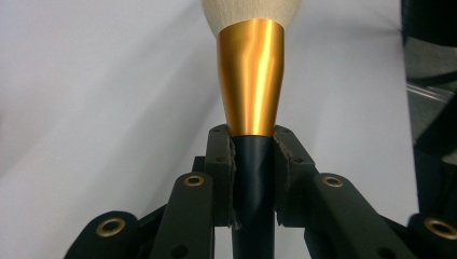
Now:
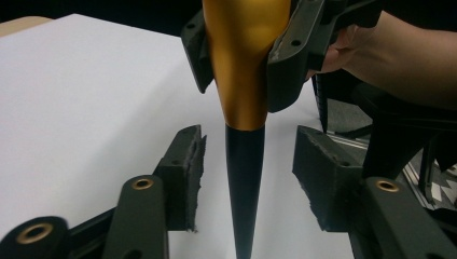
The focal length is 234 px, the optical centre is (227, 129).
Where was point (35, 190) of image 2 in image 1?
[110, 98]
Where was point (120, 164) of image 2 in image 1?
[182, 82]
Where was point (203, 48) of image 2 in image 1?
moved
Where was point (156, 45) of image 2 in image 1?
out of view
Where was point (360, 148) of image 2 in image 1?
[433, 99]
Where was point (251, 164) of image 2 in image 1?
moved
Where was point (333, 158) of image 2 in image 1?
on the gripper
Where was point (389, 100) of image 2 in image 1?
out of view
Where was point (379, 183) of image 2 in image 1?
on the gripper
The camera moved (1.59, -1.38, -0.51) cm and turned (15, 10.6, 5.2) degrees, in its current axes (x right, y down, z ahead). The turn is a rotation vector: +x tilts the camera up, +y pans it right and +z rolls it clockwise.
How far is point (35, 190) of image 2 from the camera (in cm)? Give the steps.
In image 1: (110, 98)
Lens distortion: small
Without the rotation = (110, 98) rotated by (-15, -10.6, -5.2) degrees = (49, 174)
Parallax in y = 174 - 190 = -16 px
Pixels from centre = 174 - 129 = 45 px
Depth = (focal length * move down - pixels from centre * move ahead) / parallax = (234 * (-1.38) - 45 * (-0.51)) / (-16) = (-322.92 - (-22.95)) / (-16) = -299.97 / (-16) = 18.7 cm
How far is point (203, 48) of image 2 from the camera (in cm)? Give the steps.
In image 1: it moved, so can't triangulate
Depth: about 8.2 cm
